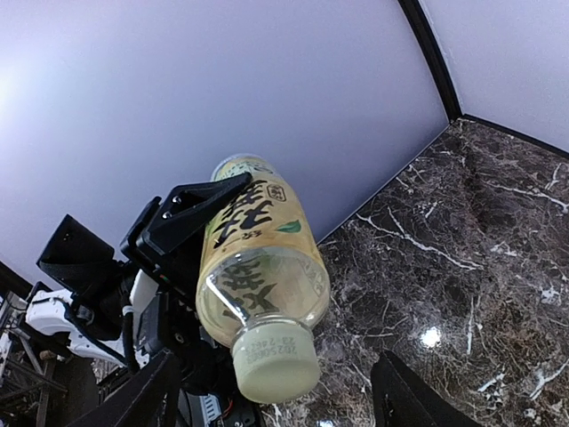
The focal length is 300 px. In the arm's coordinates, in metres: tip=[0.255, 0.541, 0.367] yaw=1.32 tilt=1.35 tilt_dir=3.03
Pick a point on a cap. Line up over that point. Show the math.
Cap: pixel (276, 362)
Spot straight below the gripper: (277, 368)
Offset right in the picture ≈ 0.002 m
Offset up in the picture ≈ 0.000 m
Picture right, in the arm's axes = (cos(yaw), sin(yaw)) = (cos(1.32), sin(1.32)) = (0.248, 0.969)
Picture up, in the arm's axes = (-sin(yaw), cos(yaw)) = (-0.969, 0.248)
Move = offset right × picture right + offset up × picture up = 0.002 × (0.248, 0.969) + 0.000 × (-0.969, 0.248) = (0.000, 0.002) m
Goal = tip + move = (0.255, 0.541) + (0.000, 0.002) = (0.255, 0.543) m
Distance to move = √(0.000² + 0.002²) = 0.002 m
Lined up already (within 0.02 m)? 0.002 < 0.02, so yes
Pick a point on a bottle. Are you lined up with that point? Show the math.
Bottle: pixel (263, 285)
Spot straight below the gripper: (277, 368)
Offset right in the picture ≈ -0.004 m
Offset up in the picture ≈ 0.036 m
Picture right, in the arm's axes = (cos(yaw), sin(yaw)) = (cos(1.32), sin(1.32)) = (0.248, 0.969)
Picture up, in the arm's axes = (-sin(yaw), cos(yaw)) = (-0.969, 0.248)
Move = offset right × picture right + offset up × picture up = -0.004 × (0.248, 0.969) + 0.036 × (-0.969, 0.248) = (-0.036, 0.005) m
Goal = tip + move = (0.255, 0.541) + (-0.036, 0.005) = (0.219, 0.546) m
Distance to move = √((-0.036)² + 0.005²) = 0.036 m
Lined up (within 0.02 m)? 0.036 ≥ 0.02, so no
